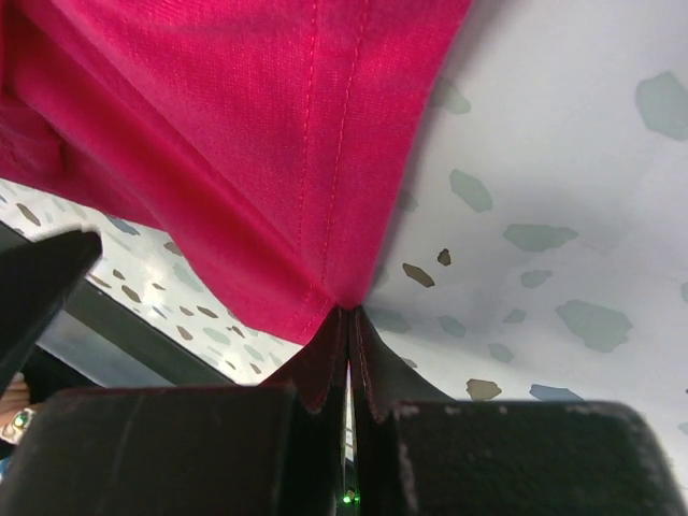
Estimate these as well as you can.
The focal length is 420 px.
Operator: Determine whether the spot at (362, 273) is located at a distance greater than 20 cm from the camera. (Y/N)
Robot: N
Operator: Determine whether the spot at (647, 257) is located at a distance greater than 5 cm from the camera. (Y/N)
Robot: Y
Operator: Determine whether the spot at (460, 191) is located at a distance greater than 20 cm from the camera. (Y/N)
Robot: N
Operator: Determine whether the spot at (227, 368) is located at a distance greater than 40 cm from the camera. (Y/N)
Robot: N
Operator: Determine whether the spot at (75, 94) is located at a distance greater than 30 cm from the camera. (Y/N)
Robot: N
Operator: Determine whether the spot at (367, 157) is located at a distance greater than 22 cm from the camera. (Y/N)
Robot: N
